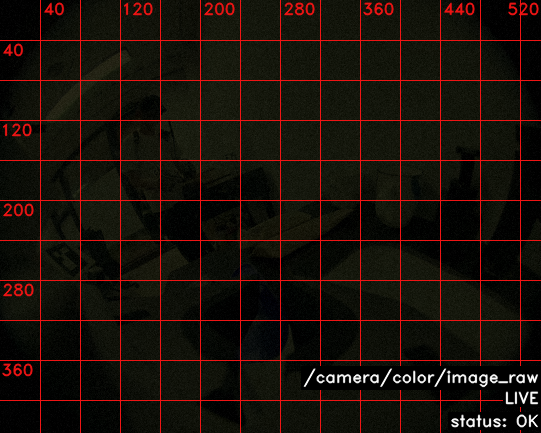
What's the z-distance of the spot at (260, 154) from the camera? 624mm
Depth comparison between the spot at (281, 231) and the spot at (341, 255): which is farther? the spot at (281, 231)
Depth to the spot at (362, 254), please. 157mm
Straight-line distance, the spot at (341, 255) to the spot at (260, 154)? 612mm
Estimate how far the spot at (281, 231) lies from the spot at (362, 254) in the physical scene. 137mm
